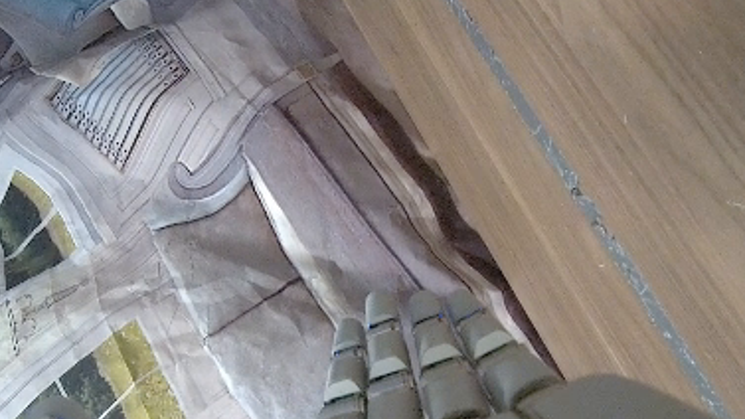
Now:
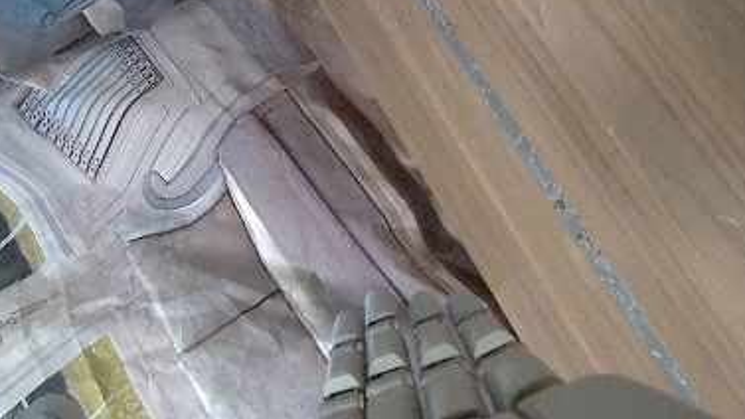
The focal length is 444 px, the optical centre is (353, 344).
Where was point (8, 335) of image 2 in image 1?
[42, 318]
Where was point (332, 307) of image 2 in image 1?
[351, 294]
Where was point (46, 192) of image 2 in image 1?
[76, 182]
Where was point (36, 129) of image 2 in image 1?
[67, 121]
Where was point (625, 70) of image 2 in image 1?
[639, 63]
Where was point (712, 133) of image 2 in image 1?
[719, 122]
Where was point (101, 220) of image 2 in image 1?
[129, 209]
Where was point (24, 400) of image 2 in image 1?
[58, 380]
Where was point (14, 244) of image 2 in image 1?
[46, 232]
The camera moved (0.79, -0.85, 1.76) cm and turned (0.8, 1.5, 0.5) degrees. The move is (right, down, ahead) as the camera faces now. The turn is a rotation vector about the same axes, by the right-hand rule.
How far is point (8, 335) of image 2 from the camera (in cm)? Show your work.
In image 1: (42, 318)
Lens distortion: small
With the camera's turn undone = (42, 318) rotated by (-0.8, -1.5, -0.5) degrees = (24, 327)
Shift in x = 24 - 8 = 16 px
Pixels from centre = 24 - 353 = -329 px
Depth = (focal length × move right - pixels from centre × move ahead) / shift = (444 × 0.79 - (-329) × 1.76) / 16 = (350.76 - (-579.04)) / 16 = 929.8 / 16 = 58.1 cm
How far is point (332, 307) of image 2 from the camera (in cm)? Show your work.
In image 1: (351, 294)
Lens distortion: small
With the camera's turn undone = (351, 294) rotated by (-0.8, -1.5, -0.5) degrees = (339, 300)
Shift in x = 339 - 332 = 7 px, too small to triangulate
Estimated depth ≈ 55.8 cm
